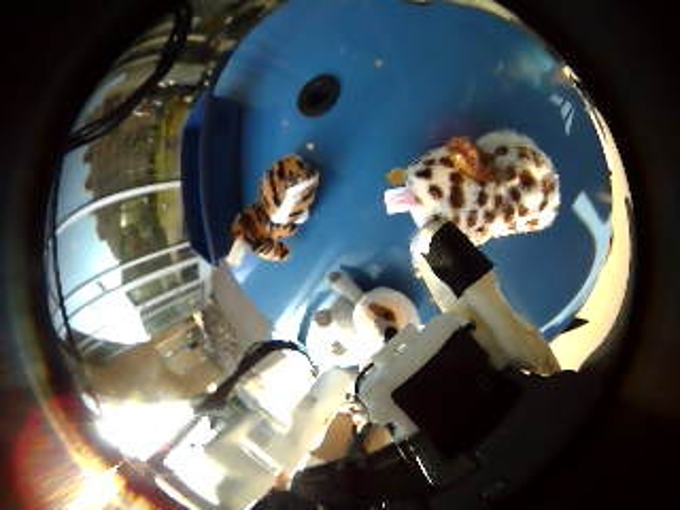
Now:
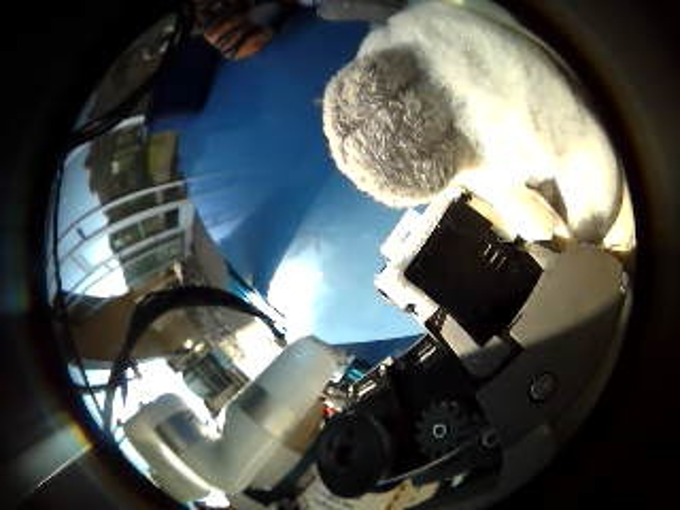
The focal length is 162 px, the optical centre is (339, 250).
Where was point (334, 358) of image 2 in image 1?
[349, 376]
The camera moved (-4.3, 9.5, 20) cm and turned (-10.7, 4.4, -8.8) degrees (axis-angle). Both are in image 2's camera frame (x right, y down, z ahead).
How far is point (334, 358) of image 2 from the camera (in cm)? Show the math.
In image 1: (349, 376)
Lens distortion: too large to triangulate
Estimated depth ≈ 23.4 cm
